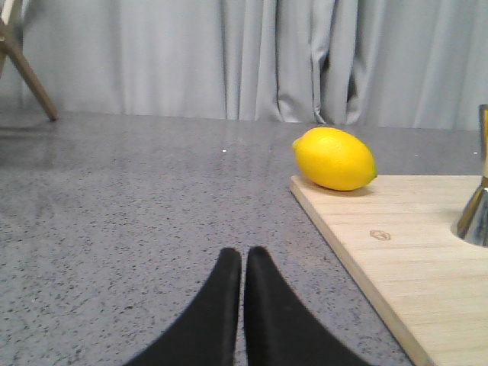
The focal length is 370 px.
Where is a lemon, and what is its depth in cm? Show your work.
Pixel: (336, 160)
Opposite edges: (314, 128), (354, 188)
Size in pixels = √((354 − 314)² + (188 − 128)²) = 72 px
Physical size ≈ 7.6 cm
Depth = focal length × physical size ÷ size in pixels = 370 × 7.6 ÷ 72 = 39.1 cm
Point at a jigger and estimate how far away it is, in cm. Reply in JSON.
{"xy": [471, 226], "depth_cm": 32.8}
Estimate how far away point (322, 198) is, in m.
0.391
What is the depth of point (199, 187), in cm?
43.7
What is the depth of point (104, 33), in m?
0.676
